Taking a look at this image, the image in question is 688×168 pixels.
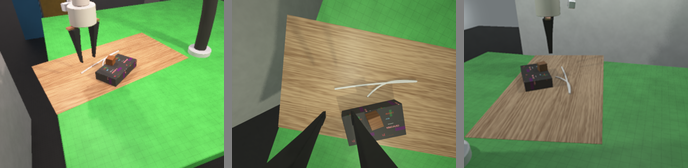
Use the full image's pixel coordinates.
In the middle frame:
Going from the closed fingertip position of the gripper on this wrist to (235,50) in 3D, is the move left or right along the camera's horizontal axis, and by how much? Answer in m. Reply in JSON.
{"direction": "left", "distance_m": 0.410}

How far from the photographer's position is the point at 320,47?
20.5 centimetres

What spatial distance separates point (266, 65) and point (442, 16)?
730 millimetres

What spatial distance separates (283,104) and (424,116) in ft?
1.320

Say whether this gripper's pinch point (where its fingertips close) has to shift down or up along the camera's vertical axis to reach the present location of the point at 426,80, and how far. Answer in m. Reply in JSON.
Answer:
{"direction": "up", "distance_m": 0.066}

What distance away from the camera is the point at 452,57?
0.207 metres

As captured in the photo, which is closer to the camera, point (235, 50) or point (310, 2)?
point (235, 50)

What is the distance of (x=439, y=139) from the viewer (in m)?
0.241

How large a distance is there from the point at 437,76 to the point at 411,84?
0.070m

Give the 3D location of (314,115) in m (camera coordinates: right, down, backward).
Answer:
(-0.084, 0.090, -0.232)

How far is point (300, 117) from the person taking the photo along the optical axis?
0.766 feet

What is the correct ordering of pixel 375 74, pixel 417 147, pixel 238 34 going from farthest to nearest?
1. pixel 238 34
2. pixel 417 147
3. pixel 375 74

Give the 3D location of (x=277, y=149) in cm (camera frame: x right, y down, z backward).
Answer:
(-20.8, 20.4, -25.0)

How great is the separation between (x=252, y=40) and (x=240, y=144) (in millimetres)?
1841

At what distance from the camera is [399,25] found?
197 millimetres

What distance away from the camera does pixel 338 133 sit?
0.787 feet

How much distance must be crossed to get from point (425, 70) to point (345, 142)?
0.300 m

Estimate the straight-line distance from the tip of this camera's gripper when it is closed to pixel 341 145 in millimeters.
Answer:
159

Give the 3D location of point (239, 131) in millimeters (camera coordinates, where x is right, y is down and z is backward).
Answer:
(-1548, 703, -1193)

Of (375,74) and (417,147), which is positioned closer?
(375,74)

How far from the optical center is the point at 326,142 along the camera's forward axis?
24.6cm

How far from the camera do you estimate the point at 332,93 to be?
0.729 feet

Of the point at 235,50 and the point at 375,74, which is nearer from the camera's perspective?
the point at 375,74

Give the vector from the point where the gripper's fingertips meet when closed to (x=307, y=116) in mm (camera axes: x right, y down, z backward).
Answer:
(-96, 36, -78)

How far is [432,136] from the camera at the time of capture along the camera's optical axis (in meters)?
0.239

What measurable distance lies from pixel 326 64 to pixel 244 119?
2.084ft

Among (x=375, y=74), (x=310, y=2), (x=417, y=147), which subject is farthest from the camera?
(x=310, y=2)
